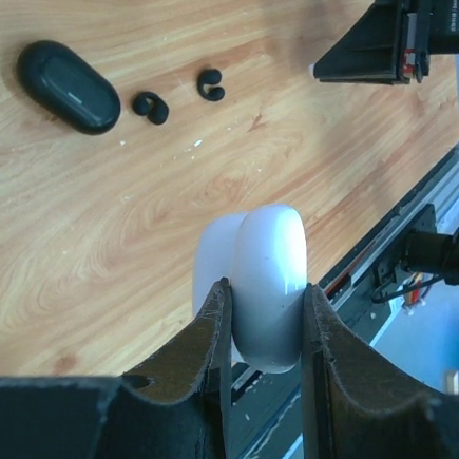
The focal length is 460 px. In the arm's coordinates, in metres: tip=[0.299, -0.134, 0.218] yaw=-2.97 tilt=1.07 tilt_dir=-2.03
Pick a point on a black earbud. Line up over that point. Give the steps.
Black earbud: pixel (150, 107)
Spot straight below the gripper: (31, 238)
Offset right in the picture ≈ 0.084 m
Offset up in the picture ≈ 0.093 m
Picture right, in the arm's axes = (cos(yaw), sin(yaw)) = (cos(-2.97), sin(-2.97)) = (-0.985, -0.171)
Picture up, in the arm's axes = (-sin(yaw), cos(yaw)) = (0.171, -0.985)
Move = offset right * picture right + offset up * picture up = 0.084 * (-0.985, -0.171) + 0.093 * (0.171, -0.985) = (-0.067, -0.106) m
Target = tip + move = (0.299, -0.134) + (-0.067, -0.106) = (0.232, -0.240) m
Length of the move = sqrt((-0.067)^2 + (-0.106)^2) = 0.125 m
Already lined up (within 0.02 m)? 0.125 >= 0.02, so no
